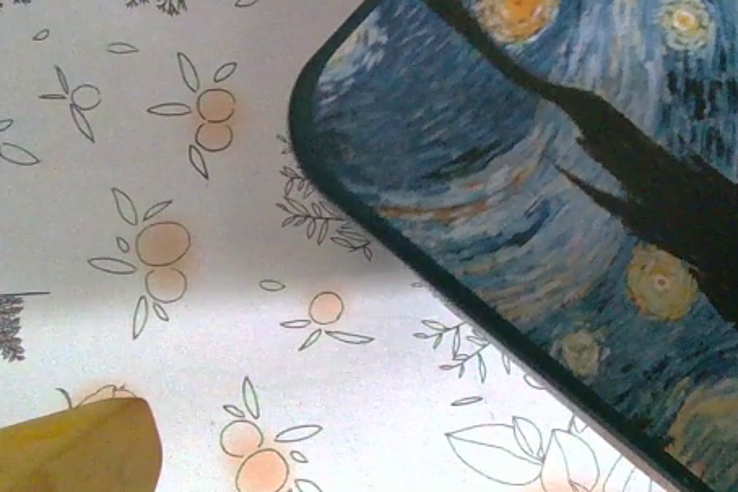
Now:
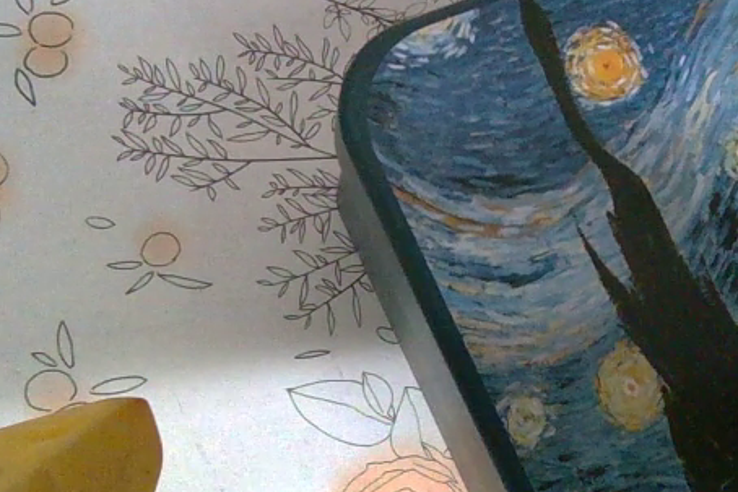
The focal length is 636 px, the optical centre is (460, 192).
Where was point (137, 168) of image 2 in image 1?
[300, 232]
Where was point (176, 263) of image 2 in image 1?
[340, 321]
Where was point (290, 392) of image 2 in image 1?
[448, 436]
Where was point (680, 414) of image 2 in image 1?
moved
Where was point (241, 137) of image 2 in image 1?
hidden
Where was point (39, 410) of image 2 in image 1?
[233, 455]
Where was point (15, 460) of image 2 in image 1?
on the gripper
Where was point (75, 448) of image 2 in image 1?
on the gripper
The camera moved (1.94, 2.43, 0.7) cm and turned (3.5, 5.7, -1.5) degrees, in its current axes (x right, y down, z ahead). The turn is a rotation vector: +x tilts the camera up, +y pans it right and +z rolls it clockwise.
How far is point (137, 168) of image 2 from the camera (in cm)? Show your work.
Same point in image 1: (300, 232)
Lens distortion: small
Corrected for the turn = (300, 232) rotated by (-3.5, -5.7, 1.5) degrees = (228, 268)
Disparity in y = 268 − 168 = 100 px
Pixels from centre = 268 − 192 = 76 px
Depth = (focal length × move down − pixels from centre × move ahead) / disparity = (636 × 2.43 − 76 × 0.7) / 100 = (1545.48 − 53.2) / 100 = 1492.28 / 100 = 14.9 cm
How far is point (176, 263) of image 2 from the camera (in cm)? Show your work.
Same point in image 1: (340, 321)
Lens distortion: small
Corrected for the turn = (340, 321) rotated by (-3.5, -5.7, 1.5) degrees = (267, 362)
Disparity in y = 362 − 263 = 99 px
Pixels from centre = 362 − 192 = 170 px
Depth = (focal length × move down − pixels from centre × move ahead) / disparity = (636 × 2.43 − 170 × 0.7) / 99 = (1545.48 − 119) / 99 = 1426.48 / 99 = 14.4 cm
